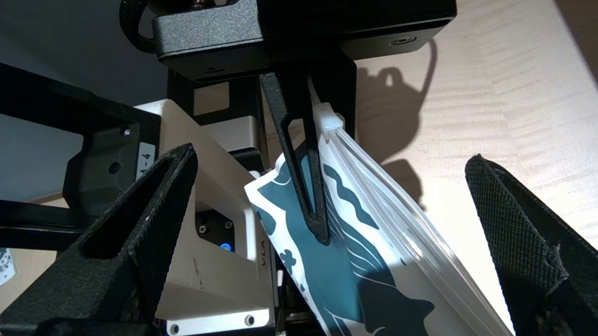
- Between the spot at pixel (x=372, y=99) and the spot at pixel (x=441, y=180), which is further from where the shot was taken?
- the spot at pixel (x=372, y=99)
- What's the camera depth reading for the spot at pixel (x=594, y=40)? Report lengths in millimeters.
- 319 millimetres
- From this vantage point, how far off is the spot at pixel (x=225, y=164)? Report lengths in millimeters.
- 366 millimetres
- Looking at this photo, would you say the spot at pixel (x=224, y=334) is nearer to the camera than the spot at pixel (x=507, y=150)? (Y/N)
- N
